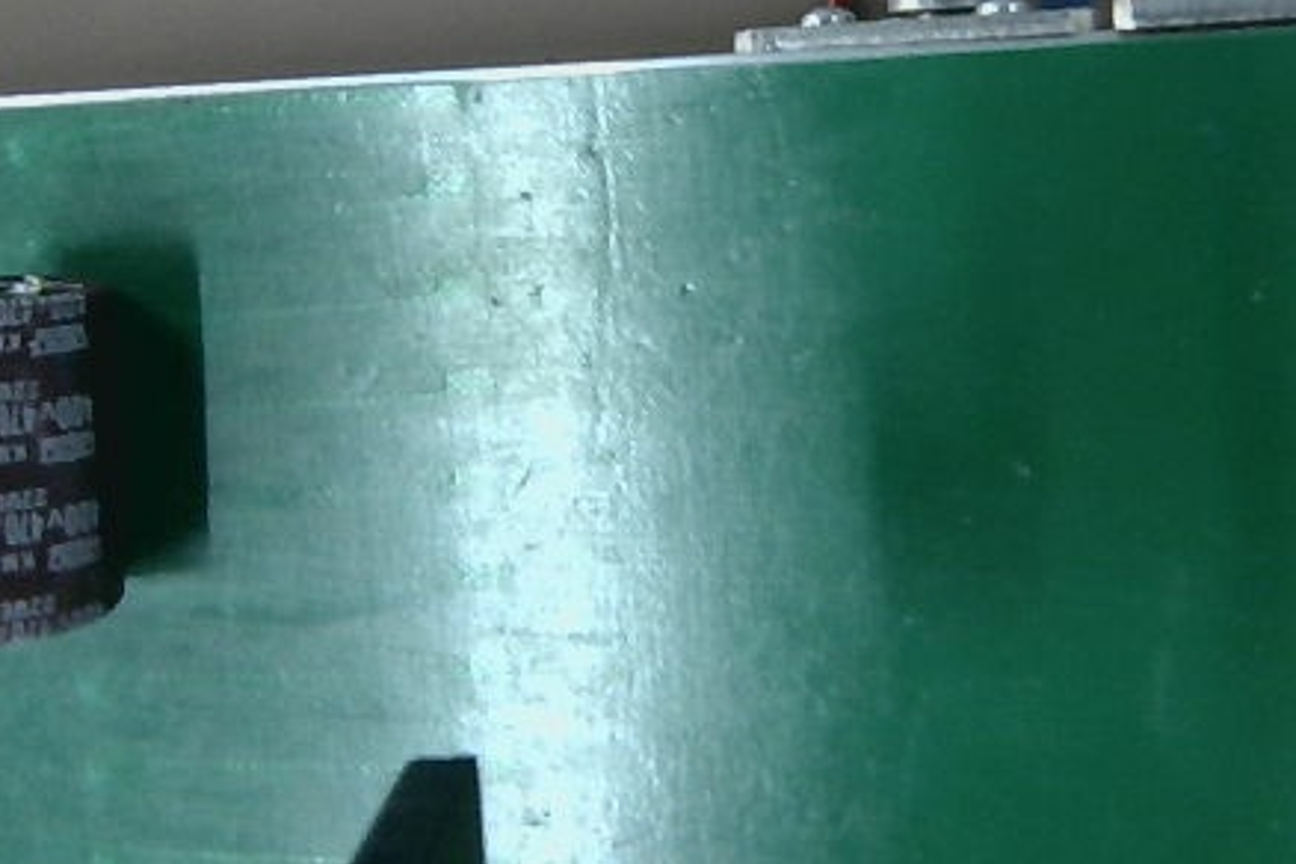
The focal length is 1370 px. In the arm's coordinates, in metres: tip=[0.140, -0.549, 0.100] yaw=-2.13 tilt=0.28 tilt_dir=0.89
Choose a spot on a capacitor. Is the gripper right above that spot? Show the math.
Capacitor: pixel (7, 537)
Going straight down, the gripper lands at: (940, 676)
Offset right in the image: about -0.139 m
Offset up in the image: about 0.018 m
Image right, in the arm's axes = (cos(yaw), sin(yaw)) = (cos(-2.13), sin(-2.13)) = (-0.531, -0.848)
Image up, in the arm's axes = (-sin(yaw), cos(yaw)) = (0.848, -0.531)
Move = offset right * image right + offset up * image up = -0.139 * (-0.531, -0.848) + 0.018 * (0.848, -0.531) = (0.089, 0.108) m
Goal = tip + move = (0.140, -0.549) + (0.089, 0.108) = (0.229, -0.441) m
Length of the move = sqrt(0.089^2 + 0.108^2) = 0.140 m
Lined up (within 0.02 m)? 0.140 >= 0.02, so no
